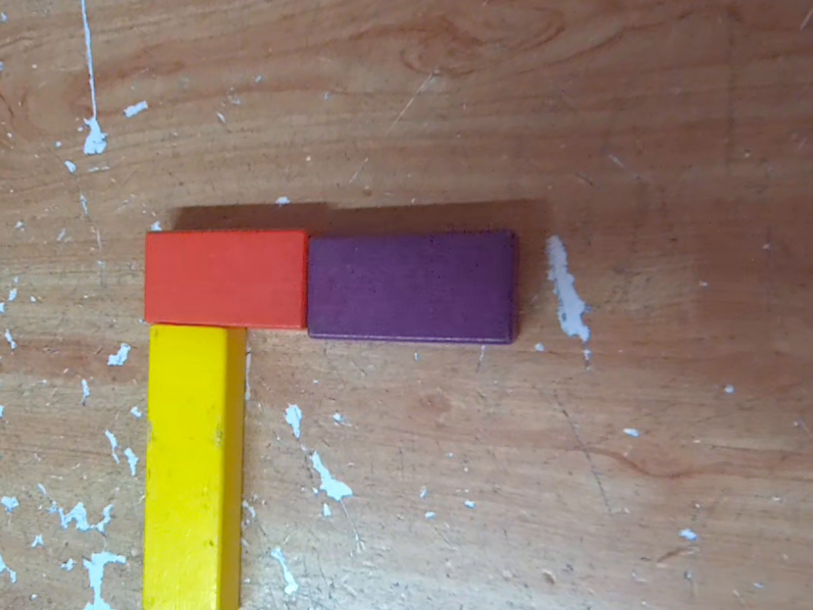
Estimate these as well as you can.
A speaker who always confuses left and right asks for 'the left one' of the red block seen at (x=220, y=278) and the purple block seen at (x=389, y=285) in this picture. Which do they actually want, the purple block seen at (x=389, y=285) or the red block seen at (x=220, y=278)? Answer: The purple block.
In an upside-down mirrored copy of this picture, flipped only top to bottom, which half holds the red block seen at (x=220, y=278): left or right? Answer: Left.
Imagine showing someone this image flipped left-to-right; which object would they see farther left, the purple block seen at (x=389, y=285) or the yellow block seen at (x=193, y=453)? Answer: The purple block.
